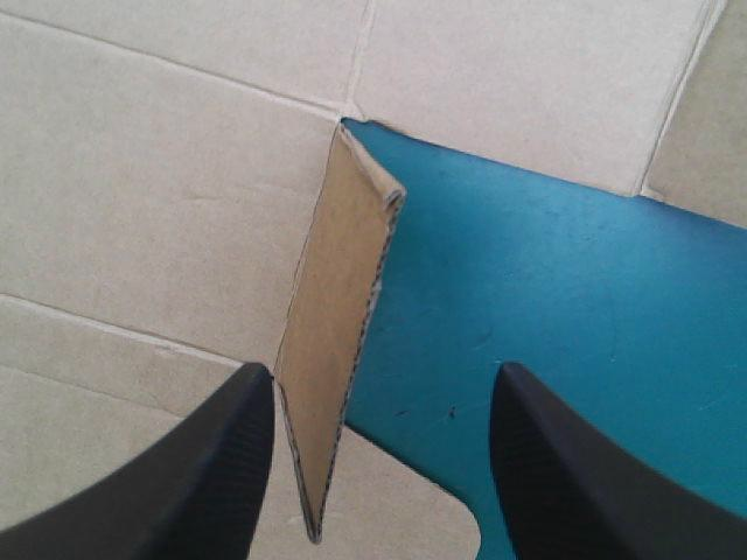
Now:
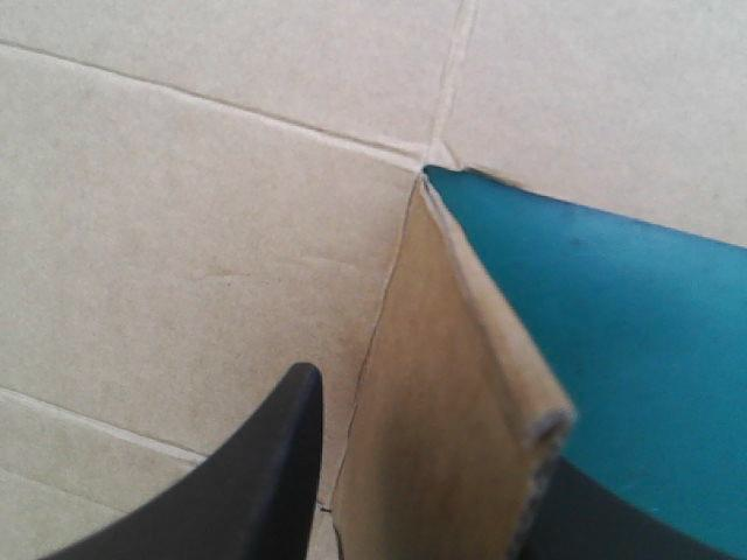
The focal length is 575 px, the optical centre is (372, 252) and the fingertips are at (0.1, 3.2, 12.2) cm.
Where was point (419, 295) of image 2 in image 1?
[336, 195]
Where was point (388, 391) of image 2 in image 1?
[315, 266]
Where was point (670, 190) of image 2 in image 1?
[498, 137]
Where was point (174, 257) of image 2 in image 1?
[157, 185]
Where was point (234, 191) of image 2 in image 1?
[204, 135]
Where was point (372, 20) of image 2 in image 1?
[307, 16]
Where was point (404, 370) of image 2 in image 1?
[326, 245]
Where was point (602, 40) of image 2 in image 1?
[454, 36]
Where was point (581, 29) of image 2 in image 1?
[441, 28]
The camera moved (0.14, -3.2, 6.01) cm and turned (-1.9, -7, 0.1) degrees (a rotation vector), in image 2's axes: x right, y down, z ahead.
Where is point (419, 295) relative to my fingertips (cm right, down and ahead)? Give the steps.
Match in image 1: (336, 195)
Lens distortion: small
With the camera's turn undone = (336, 195) rotated by (1.9, 7, -0.1) degrees = (406, 176)
Disparity in y = 176 - 295 = -119 px
Pixels from centre = 176 - 252 = -76 px
Depth = (focal length * move down - pixels from centre * move ahead) / disparity = (575 * (-3.2) - (-76) * 6.01) / (-119) = (-1840 - (-456.76)) / (-119) = -1383.24 / (-119) = 11.6 cm
Right of the camera = (x - centre x) * depth / focal length = (419 - 372) * 11.6 / 575 = 0.9 cm
Down from the camera = (y - centre y) * depth / focal length = (295 - 252) * 11.6 / 575 = 0.9 cm
Offset = (right, down, depth) - fingertips = (0.9, 0.9, 11.6) - (0.1, 3.2, 12.2) = (0.8, -2.3, -0.6) cm
If I closed now, would that point be between the fingertips? no
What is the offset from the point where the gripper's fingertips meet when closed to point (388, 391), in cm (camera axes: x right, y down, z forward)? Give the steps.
Match in image 1: (315, 266)
Lens distortion: small
With the camera's turn undone = (315, 266) rotated by (1.9, 7, -0.1) degrees = (385, 247)
Disparity in y = 247 - 391 = -144 px
Pixels from centre = 247 - 252 = -5 px
Depth = (focal length * move down - pixels from centre * move ahead) / disparity = (575 * (-3.2) - (-5) * 6.01) / (-144) = (-1840 - (-30.05)) / (-144) = -1809.95 / (-144) = 12.6 cm
Right of the camera = (x - centre x) * depth / focal length = (388 - 372) * 12.6 / 575 = 0.4 cm
Down from the camera = (y - centre y) * depth / focal length = (391 - 252) * 12.6 / 575 = 3.0 cm
Offset = (right, down, depth) - fingertips = (0.4, 3.0, 12.6) - (0.1, 3.2, 12.2) = (0.3, -0.2, 0.4) cm
If I closed now, would that point be between the fingertips? yes
